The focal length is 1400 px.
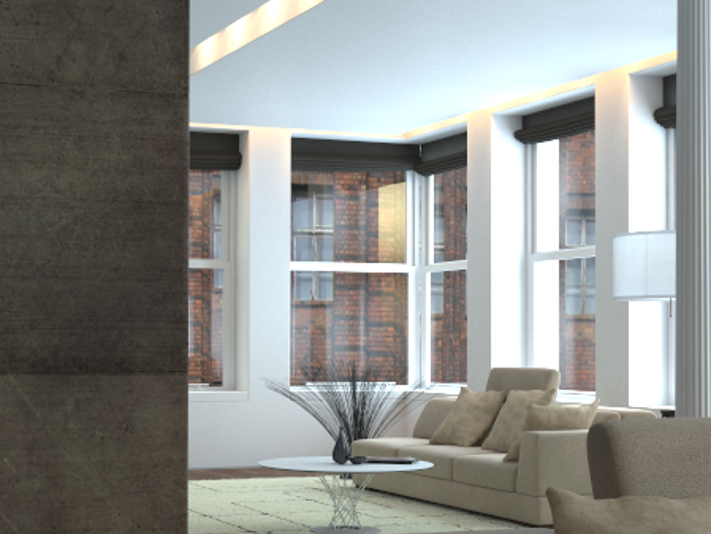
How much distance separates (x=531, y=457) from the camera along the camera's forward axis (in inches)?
330

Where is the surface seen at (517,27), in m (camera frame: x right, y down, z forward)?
(0.96, -1.43, 8.58)

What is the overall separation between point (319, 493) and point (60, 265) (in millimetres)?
5582

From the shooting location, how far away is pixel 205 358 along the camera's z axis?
12.6 meters

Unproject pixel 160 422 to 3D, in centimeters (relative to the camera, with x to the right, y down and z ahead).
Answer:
(-70, 56, 499)

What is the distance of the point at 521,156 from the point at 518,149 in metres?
0.06

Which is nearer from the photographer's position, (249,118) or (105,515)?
(105,515)

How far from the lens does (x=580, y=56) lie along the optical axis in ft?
31.0

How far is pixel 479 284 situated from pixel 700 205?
6205 millimetres

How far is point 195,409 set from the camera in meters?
12.1

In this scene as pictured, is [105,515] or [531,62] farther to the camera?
[531,62]

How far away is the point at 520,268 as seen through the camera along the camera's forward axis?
11814mm

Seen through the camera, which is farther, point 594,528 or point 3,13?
point 3,13

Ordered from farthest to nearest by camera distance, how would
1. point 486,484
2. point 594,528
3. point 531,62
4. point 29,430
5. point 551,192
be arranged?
1. point 551,192
2. point 531,62
3. point 486,484
4. point 29,430
5. point 594,528

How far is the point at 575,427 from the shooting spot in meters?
8.57

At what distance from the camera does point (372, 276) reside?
43.6ft

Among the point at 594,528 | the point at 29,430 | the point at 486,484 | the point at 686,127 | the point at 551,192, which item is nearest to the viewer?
the point at 594,528

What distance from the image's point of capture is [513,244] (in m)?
11.8

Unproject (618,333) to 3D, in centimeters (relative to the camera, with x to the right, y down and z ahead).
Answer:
(184, 47, 1011)

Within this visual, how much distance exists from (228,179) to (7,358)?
8.07 metres

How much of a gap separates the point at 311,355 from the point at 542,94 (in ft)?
11.2

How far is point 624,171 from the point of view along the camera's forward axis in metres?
10.1

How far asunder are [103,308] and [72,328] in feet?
0.45
